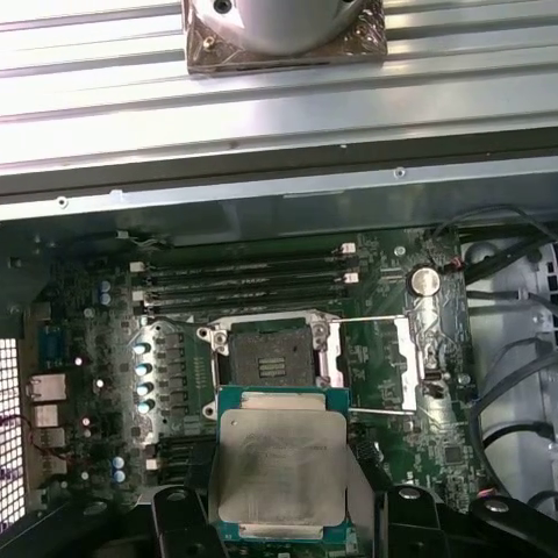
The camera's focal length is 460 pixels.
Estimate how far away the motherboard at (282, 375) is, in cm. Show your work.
Physical size ≈ 30.3 cm
Edges: (28, 386), (471, 368)
Apparent size = √((471 − 28)² + (386 − 368)²) = 443 px
Distance from the camera = focal length × physical size ÷ apparent size = 460 × 30.3 ÷ 443 = 31.5 cm
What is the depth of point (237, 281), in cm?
33.1
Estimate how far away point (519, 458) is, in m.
0.331
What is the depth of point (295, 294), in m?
0.329
